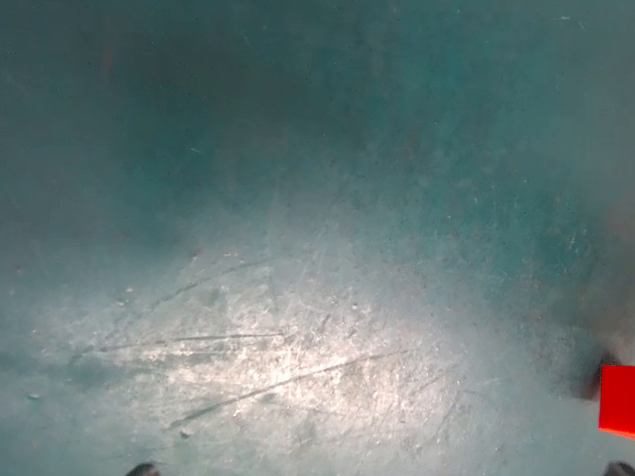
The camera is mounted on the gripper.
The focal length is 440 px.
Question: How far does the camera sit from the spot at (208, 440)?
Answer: Somewhere near 6.7 inches.

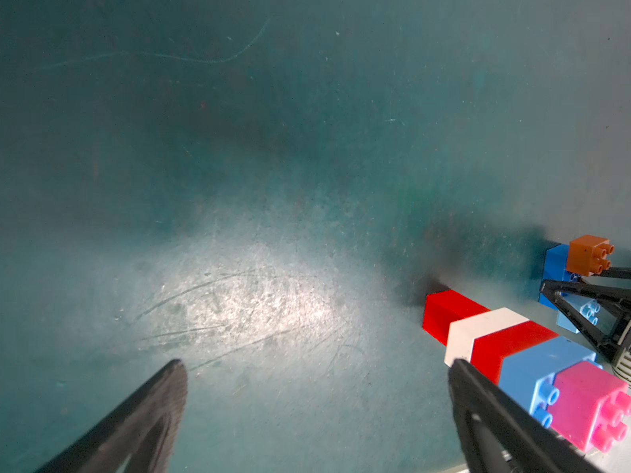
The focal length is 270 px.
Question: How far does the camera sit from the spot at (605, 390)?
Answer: Somewhere near 5.6 inches.

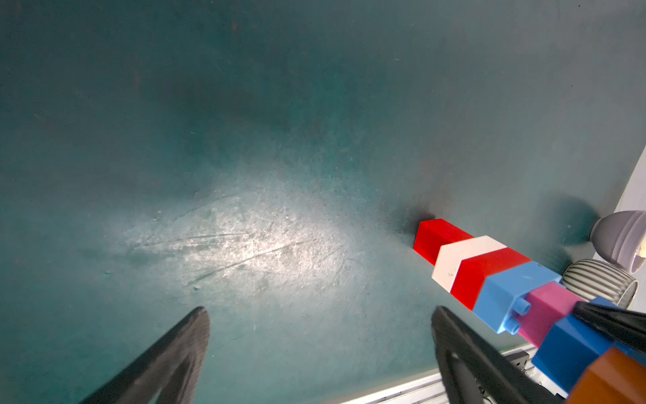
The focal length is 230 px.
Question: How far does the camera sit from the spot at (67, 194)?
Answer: Somewhere near 4.5 inches.

